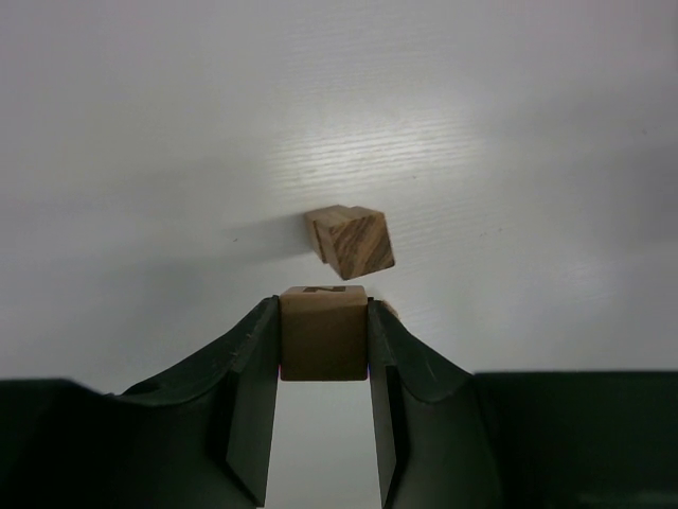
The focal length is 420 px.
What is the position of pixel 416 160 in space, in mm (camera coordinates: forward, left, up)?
(334, -59, 76)

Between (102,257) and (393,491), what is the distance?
289 mm

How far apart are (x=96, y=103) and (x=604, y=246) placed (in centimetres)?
43.4

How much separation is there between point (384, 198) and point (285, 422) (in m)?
0.204

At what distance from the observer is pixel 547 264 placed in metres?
0.373

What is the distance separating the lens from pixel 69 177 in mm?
286

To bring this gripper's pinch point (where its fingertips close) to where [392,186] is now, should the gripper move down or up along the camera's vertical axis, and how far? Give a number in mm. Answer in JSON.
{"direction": "up", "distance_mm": 74}

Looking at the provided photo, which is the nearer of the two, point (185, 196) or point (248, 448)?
point (248, 448)

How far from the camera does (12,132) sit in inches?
10.84

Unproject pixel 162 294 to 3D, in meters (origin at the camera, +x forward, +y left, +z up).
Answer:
(0.312, 0.136, -0.030)

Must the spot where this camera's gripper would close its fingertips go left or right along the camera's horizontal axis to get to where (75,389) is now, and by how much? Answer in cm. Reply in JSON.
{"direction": "left", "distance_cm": 1.9}

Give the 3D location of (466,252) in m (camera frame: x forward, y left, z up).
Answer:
(0.356, -0.106, 0.002)

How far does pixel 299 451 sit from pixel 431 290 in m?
0.180

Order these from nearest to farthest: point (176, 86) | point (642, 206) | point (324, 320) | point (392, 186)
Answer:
point (324, 320), point (176, 86), point (392, 186), point (642, 206)

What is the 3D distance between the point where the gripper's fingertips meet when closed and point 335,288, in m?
0.008

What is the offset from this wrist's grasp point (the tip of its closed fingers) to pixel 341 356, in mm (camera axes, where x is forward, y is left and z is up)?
(-7, -6, -16)

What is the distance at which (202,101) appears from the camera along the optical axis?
0.295 metres

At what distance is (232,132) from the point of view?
303mm

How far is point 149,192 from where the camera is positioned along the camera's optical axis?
298mm

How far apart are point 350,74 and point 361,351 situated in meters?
0.240

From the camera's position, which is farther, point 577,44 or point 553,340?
point 553,340

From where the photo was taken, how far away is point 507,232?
0.360m

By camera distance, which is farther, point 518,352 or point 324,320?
point 518,352

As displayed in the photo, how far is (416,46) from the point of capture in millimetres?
318

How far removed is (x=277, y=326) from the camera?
0.434 feet

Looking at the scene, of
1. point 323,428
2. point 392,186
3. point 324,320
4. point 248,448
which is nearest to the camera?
point 248,448

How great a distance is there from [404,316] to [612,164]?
0.233 m
